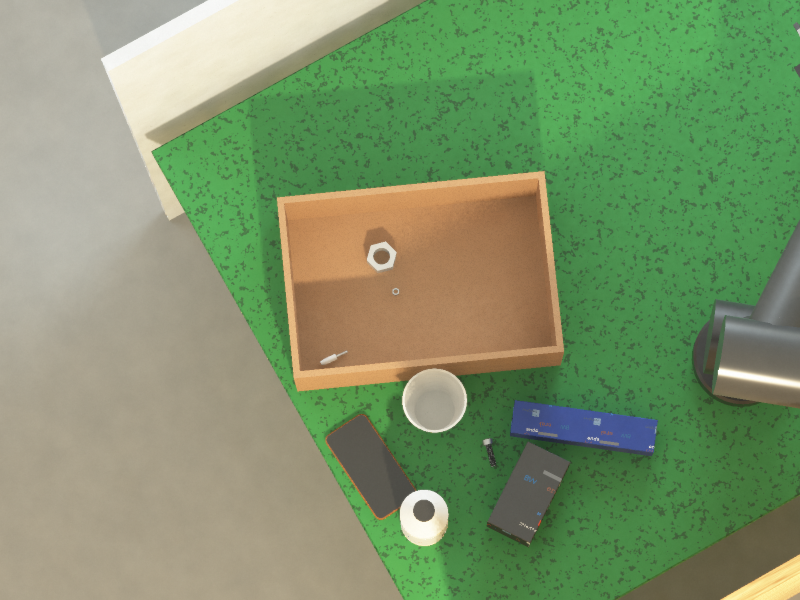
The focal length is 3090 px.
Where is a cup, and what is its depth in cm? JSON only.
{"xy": [434, 400], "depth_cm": 442.8}
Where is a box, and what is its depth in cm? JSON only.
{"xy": [528, 494], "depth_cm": 434.4}
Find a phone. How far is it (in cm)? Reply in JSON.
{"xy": [370, 466], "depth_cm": 440.7}
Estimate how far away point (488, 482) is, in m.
4.410
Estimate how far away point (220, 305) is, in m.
5.077
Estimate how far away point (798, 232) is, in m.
4.103
